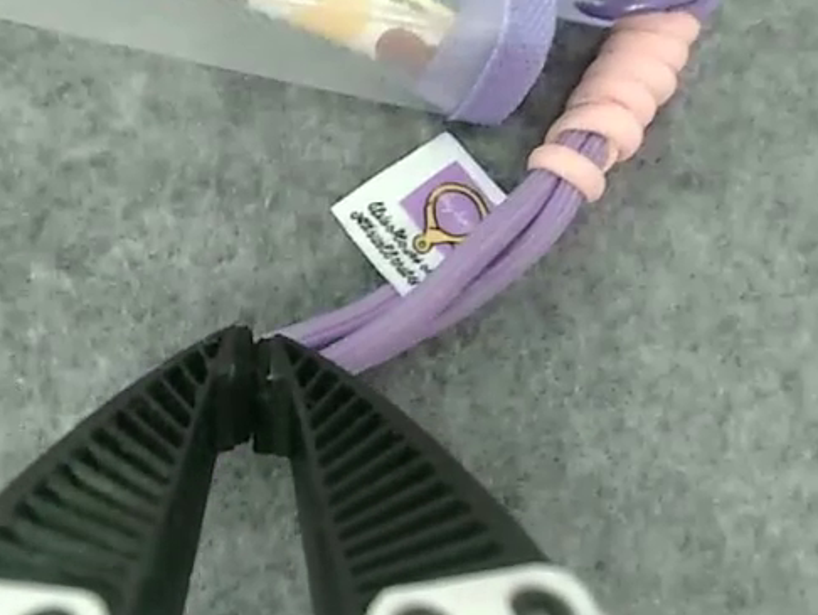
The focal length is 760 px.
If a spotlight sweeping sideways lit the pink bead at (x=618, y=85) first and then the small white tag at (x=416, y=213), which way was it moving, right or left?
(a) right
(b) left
b

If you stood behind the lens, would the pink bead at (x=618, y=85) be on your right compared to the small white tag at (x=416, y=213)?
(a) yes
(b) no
a

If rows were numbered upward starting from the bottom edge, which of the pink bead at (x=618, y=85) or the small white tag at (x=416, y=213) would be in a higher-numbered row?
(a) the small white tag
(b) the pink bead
b

